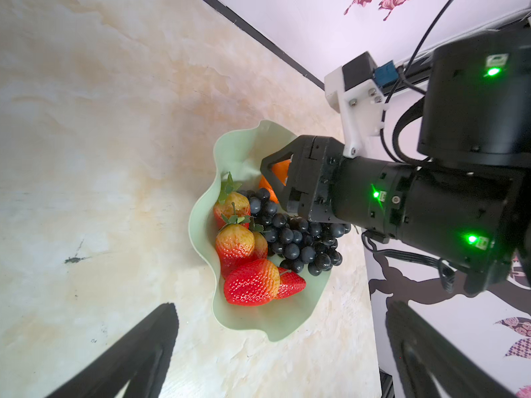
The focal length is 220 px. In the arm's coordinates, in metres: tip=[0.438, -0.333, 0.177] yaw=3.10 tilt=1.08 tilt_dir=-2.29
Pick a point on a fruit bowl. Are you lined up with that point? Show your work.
Fruit bowl: at (244, 148)
Spot straight below the gripper: (137, 290)
Gap right in the picture ≈ 0.073 m
Gap up in the picture ≈ 0.138 m
Picture right, in the arm's axes = (cos(yaw), sin(yaw)) = (cos(3.10), sin(3.10)) = (-0.999, 0.042)
Picture up, in the arm's axes = (-sin(yaw), cos(yaw)) = (-0.042, -0.999)
Move = gap right × picture right + gap up × picture up = 0.073 × (-0.999, 0.042) + 0.138 × (-0.042, -0.999) = (-0.079, -0.135) m
Goal = tip + move = (0.438, -0.333) + (-0.079, -0.135) = (0.359, -0.468) m
Distance to move = √((-0.079)² + (-0.135)²) = 0.156 m
Lined up (within 0.02 m)? 0.156 ≥ 0.02, so no
